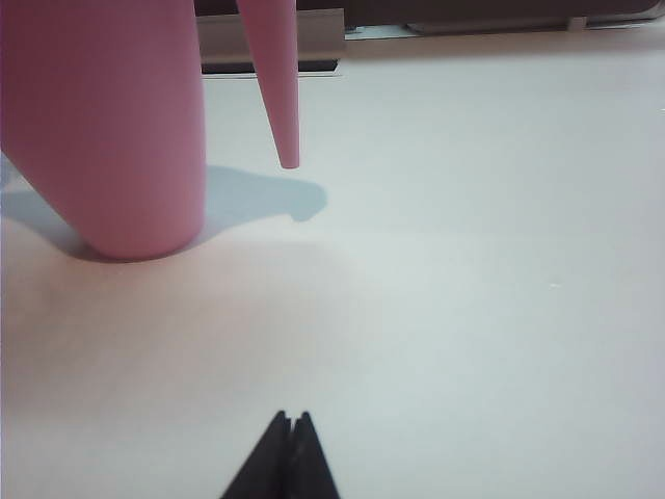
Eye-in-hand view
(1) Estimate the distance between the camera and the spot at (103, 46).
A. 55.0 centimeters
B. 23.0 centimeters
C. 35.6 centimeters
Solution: B. 23.0 centimeters
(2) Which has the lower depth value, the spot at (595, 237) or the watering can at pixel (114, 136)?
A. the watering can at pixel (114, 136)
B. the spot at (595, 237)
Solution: A. the watering can at pixel (114, 136)
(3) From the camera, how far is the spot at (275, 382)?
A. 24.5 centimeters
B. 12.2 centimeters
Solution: A. 24.5 centimeters
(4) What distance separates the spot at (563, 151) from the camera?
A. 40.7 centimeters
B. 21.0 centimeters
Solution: A. 40.7 centimeters
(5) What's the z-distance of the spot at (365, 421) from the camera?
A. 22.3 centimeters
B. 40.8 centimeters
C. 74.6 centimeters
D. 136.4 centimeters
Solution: A. 22.3 centimeters
